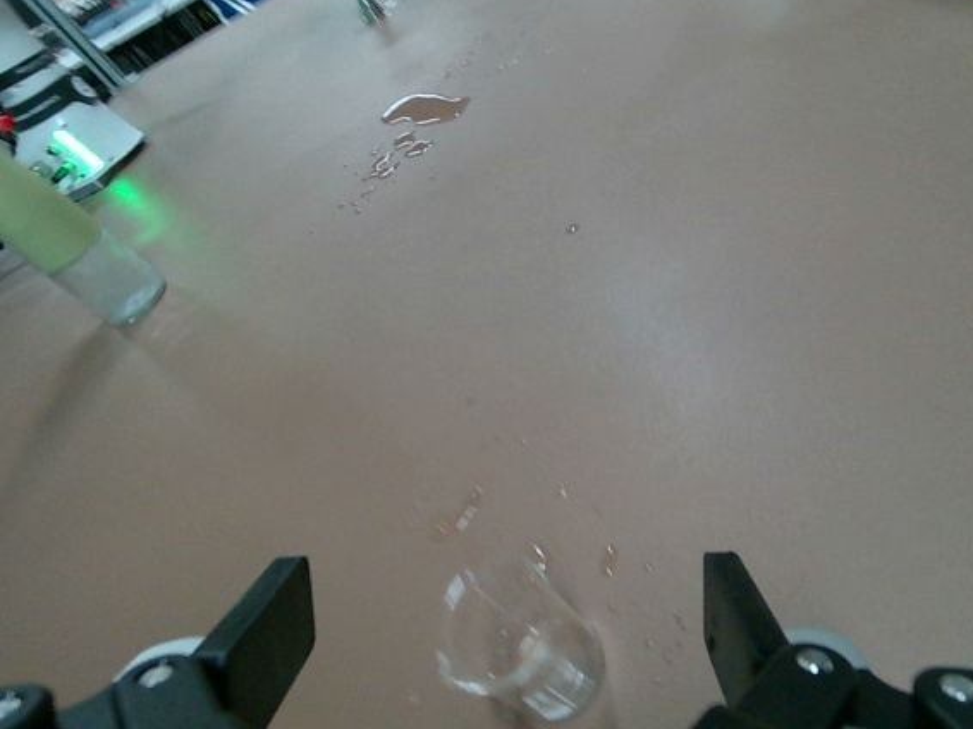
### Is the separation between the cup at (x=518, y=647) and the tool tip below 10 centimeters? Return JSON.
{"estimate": false}

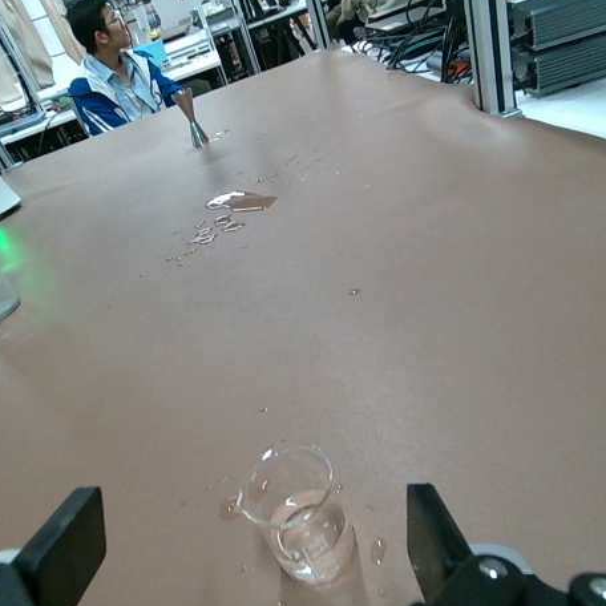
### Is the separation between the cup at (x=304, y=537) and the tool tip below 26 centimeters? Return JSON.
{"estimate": true}

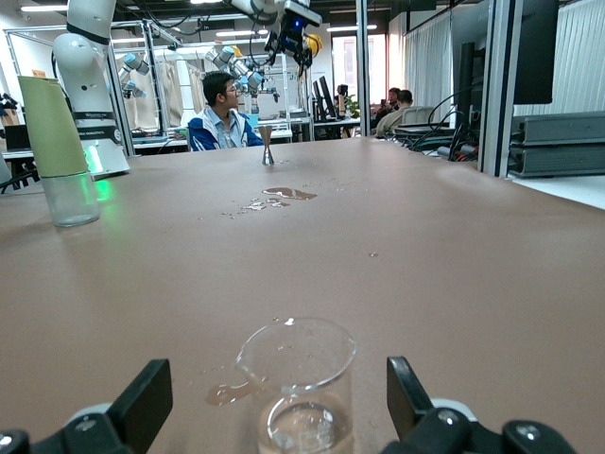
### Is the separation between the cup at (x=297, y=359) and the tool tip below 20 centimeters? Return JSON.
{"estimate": true}

